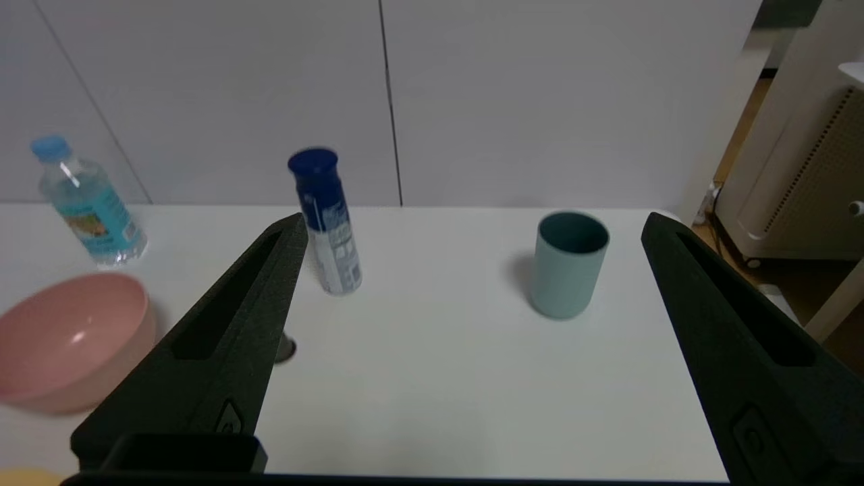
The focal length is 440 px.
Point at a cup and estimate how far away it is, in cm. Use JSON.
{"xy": [567, 264], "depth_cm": 42.2}
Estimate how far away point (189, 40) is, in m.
0.516
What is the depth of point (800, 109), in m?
1.137
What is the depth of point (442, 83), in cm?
52.6
